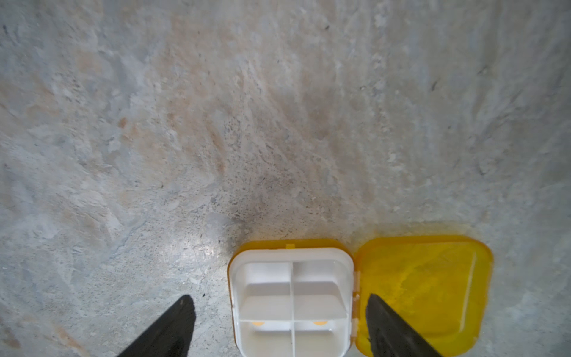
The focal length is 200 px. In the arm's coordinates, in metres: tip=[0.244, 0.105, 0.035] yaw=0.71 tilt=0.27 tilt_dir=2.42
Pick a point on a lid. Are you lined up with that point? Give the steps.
Lid: at (429, 274)
Going straight down, the gripper lands at: (279, 268)
Gap right in the picture ~ 0.090 m
Gap up in the picture ~ -0.001 m
Picture right, in the arm's axes = (cos(yaw), sin(yaw)) = (cos(0.71), sin(0.71)) = (0.758, 0.652)
Picture up, in the arm's axes = (-sin(yaw), cos(yaw)) = (-0.652, 0.758)
Move = gap right * picture right + gap up * picture up = 0.090 * (0.758, 0.652) + (-0.001) * (-0.652, 0.758) = (0.069, 0.058) m
New position = tip + move = (0.244, 0.105) + (0.069, 0.058) = (0.313, 0.163) m
Distance to move = sqrt(0.069**2 + 0.058**2) = 0.090 m
Lined up (within 0.02 m)? 0.090 >= 0.02, so no
